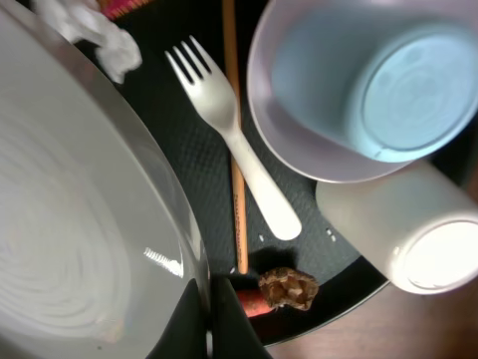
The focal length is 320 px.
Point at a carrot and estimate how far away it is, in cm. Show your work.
Position in the image: (250, 297)
Opposite edges: (249, 290), (260, 314)
Size in the image = √((260 - 249)² + (314 - 290)²) = 26 px
True size ≈ 2.1 cm
Depth = focal length · true size / size in the image = 320 · 2.1 / 26 = 25.8 cm
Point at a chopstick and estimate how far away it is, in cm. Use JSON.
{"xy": [226, 28], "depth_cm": 18.4}
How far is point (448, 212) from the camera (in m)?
0.155
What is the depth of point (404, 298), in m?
0.297
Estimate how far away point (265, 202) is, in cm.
23.3
